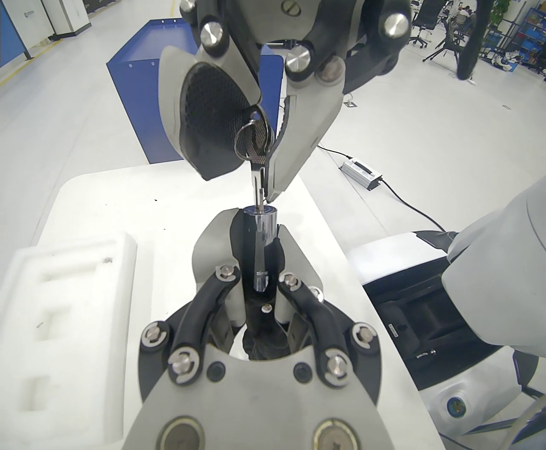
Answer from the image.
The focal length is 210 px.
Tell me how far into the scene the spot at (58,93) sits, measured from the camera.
219.7 centimeters

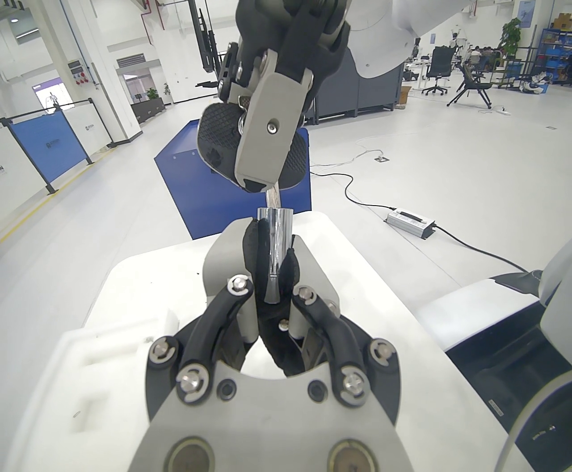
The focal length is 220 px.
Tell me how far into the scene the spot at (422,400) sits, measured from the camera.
25.3 centimeters

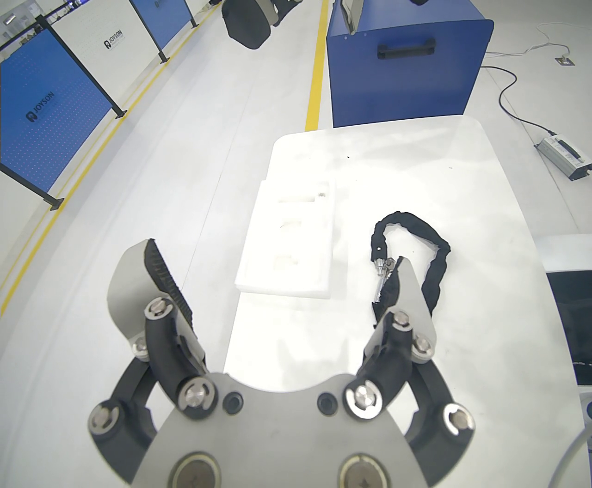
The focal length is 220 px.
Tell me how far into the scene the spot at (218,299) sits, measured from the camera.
119.1 centimeters

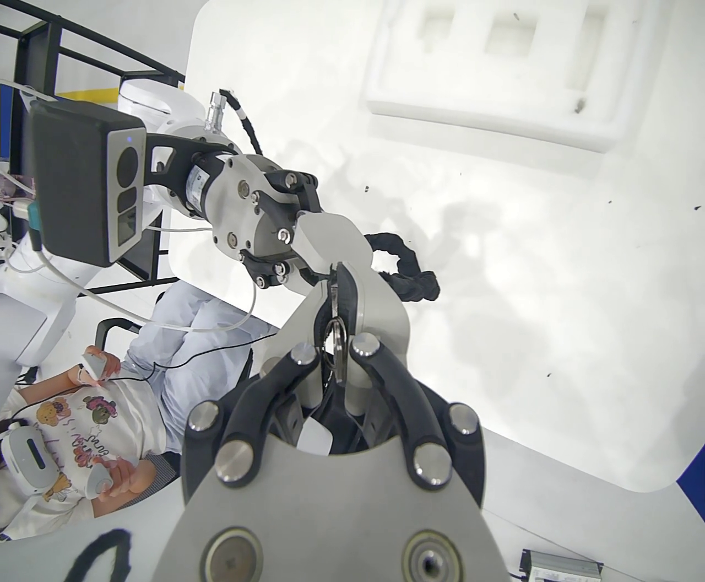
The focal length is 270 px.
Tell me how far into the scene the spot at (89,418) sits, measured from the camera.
66.9 centimeters

